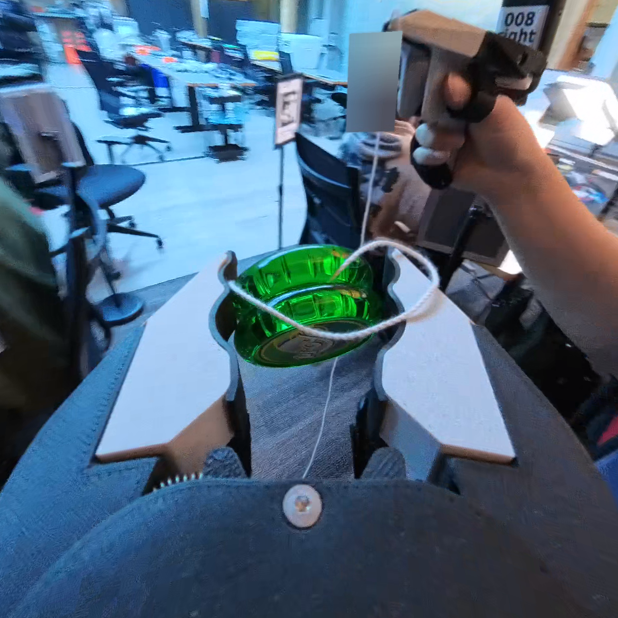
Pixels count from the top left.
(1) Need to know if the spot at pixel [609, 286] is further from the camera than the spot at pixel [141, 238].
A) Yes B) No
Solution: B
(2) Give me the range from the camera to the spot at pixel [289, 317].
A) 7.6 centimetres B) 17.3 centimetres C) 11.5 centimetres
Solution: C
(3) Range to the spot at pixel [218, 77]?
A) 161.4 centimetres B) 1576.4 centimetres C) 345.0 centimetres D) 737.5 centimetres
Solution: C
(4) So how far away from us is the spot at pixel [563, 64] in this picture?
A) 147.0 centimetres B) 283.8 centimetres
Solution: B
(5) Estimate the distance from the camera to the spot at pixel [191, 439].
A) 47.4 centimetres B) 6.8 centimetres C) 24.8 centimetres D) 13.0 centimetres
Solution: B
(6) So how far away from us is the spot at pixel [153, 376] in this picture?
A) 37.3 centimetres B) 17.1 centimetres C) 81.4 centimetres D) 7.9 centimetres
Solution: D
